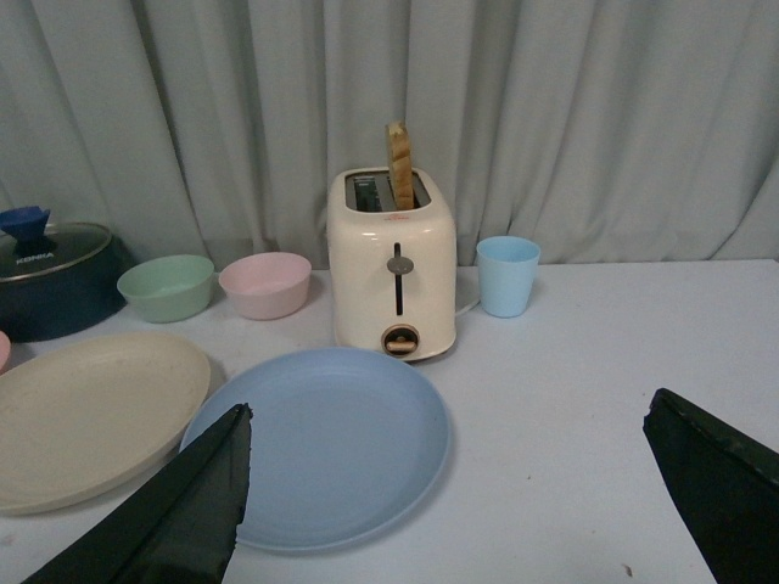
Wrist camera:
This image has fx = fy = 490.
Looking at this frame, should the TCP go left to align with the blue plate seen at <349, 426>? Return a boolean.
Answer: True
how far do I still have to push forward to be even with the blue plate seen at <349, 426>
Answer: About 10.1 inches.
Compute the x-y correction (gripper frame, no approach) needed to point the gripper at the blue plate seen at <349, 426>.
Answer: Left: 1.8 inches, down: 10.3 inches.
